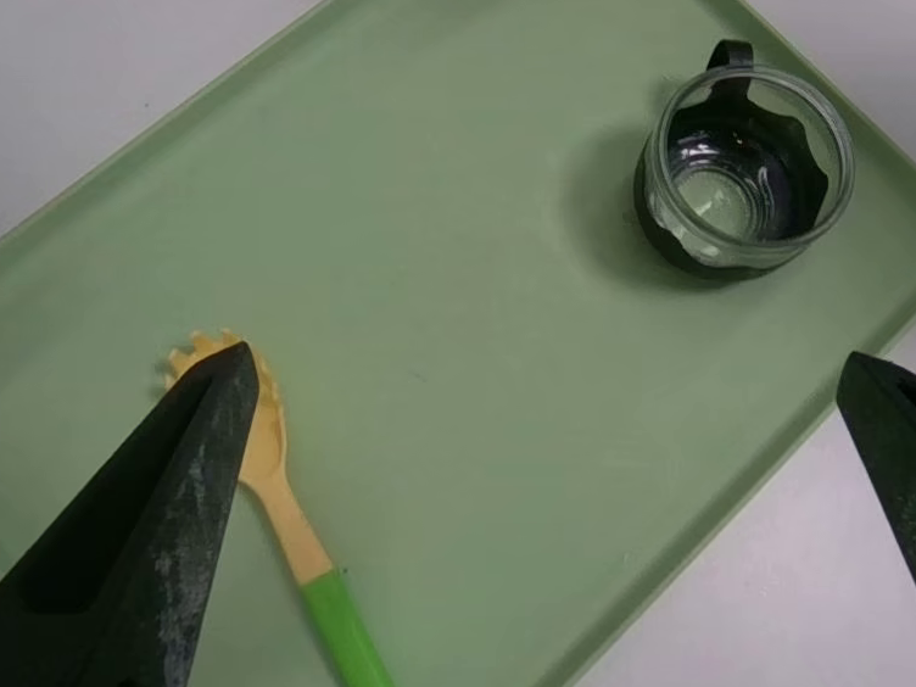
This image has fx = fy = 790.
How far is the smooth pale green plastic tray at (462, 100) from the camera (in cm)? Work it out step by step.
Actual size ≈ 27.3 cm
Opposite edges: (204, 89), (655, 598)
Size in the image = sqrt((655 - 204)^2 + (598 - 89)^2) = 680 px
Distance from the camera = focal length * actual size / size in the image = 790 * 27.3 / 680 = 31.7 cm
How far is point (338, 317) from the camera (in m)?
0.31
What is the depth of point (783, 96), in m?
0.30
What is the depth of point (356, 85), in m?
0.34
